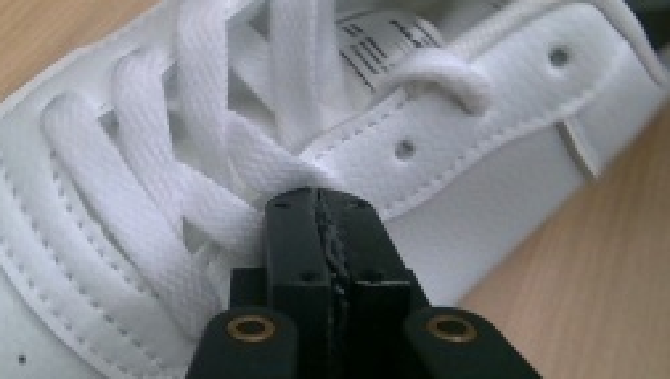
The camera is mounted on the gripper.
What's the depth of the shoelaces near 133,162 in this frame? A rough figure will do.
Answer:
It's about 10cm away.
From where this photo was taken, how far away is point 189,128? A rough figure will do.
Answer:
Around 10cm.
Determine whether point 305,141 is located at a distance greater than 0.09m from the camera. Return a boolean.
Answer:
true
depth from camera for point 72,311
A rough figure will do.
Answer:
Somewhere near 9cm.
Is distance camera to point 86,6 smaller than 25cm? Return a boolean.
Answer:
true
